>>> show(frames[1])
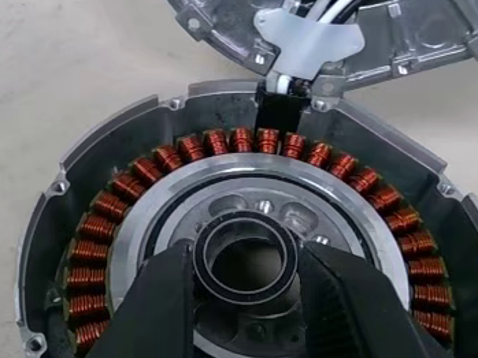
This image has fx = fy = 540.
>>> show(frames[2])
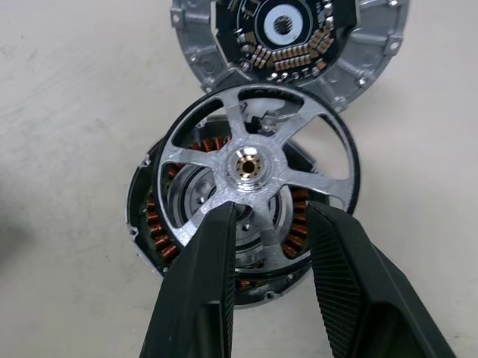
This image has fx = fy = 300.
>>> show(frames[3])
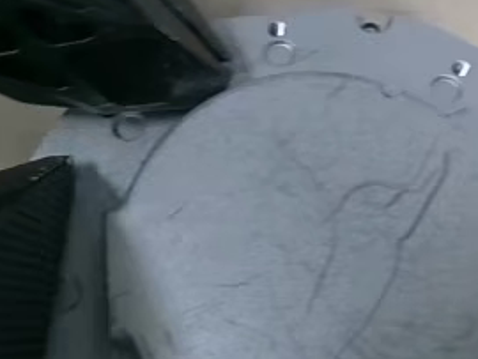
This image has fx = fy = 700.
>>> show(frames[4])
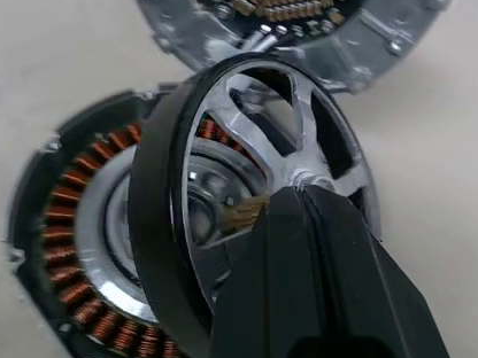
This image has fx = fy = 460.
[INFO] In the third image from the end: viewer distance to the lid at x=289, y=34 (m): 0.126
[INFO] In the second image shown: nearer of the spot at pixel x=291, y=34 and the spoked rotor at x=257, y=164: spoked rotor at x=257, y=164
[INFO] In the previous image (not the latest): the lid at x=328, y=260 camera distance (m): 0.092
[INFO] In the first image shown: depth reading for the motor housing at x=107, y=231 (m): 0.109
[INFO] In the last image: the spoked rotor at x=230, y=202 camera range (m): 0.129
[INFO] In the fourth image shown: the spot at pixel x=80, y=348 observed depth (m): 0.113
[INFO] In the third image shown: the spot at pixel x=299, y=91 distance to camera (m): 0.102
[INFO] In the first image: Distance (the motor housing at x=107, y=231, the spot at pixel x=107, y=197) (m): 0.008
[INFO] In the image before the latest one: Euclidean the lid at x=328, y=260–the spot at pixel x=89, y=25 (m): 0.044
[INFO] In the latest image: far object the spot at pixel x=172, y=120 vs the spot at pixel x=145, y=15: spot at pixel x=145, y=15
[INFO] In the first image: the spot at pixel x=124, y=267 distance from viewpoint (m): 0.104
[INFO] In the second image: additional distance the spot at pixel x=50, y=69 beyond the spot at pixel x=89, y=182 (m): 0.031
